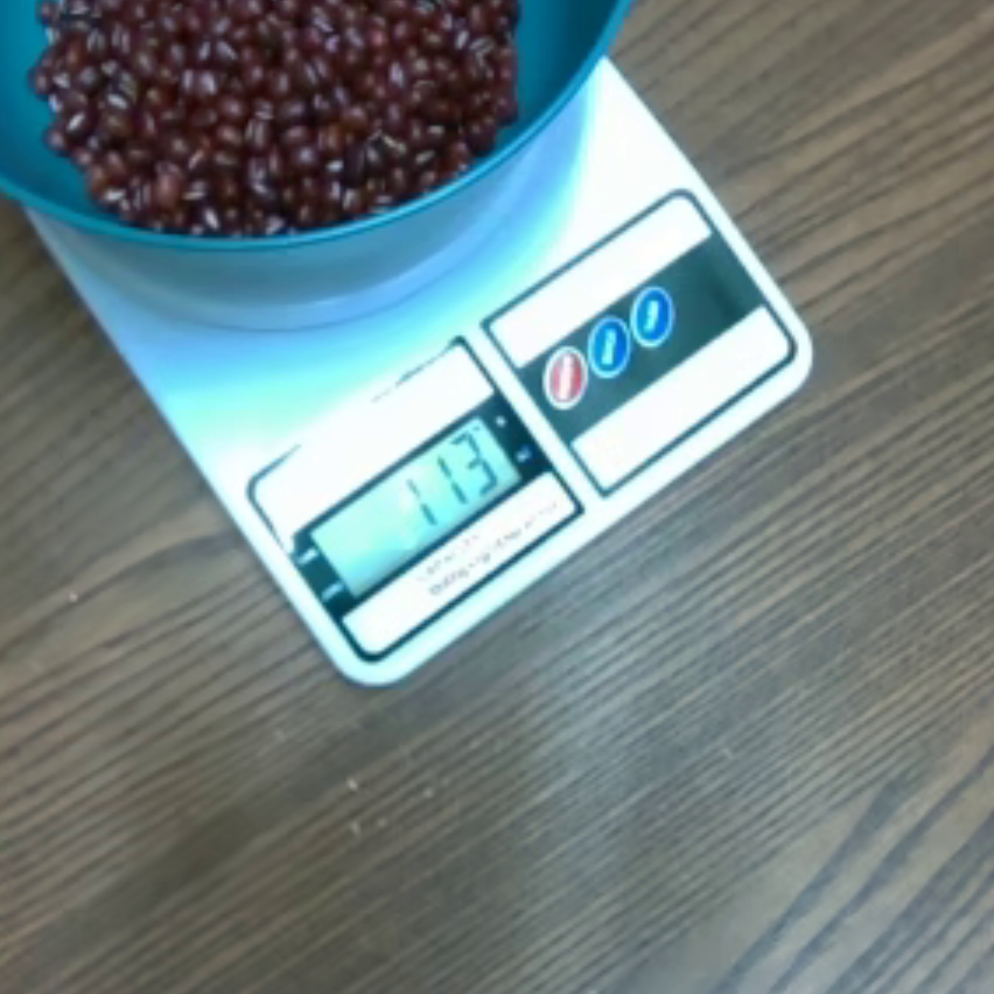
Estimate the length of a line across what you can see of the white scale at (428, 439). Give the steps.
Real size ≈ 15.2 cm
Edge pixels: (197, 462), (670, 136)
Size in pixels = √((670 - 197)² + (462 - 136)²) = 574 px
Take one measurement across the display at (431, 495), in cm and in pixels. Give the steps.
Real size ≈ 5.3 cm
Edge pixels: (333, 564), (503, 445)
Size in pixels = √((503 - 333)² + (564 - 445)²) = 208 px
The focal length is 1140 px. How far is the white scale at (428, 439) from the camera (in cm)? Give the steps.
Depth = focal length × real size / size in pixels = 1140 × 15.2 / 574 = 30.2 cm
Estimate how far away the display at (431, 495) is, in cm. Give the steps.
Depth = focal length × real size / size in pixels = 1140 × 5.3 / 208 = 29.0 cm
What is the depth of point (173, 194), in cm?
26.2
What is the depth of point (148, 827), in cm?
29.0
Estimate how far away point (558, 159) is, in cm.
30.6
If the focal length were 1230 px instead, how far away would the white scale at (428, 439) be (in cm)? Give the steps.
Depth = focal length × real size / size in pixels = 1230 × 15.2 / 574 = 32.6 cm
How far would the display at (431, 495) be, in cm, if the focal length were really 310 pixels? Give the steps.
Depth = focal length × real size / size in pixels = 310 × 5.3 / 208 = 7.9 cm
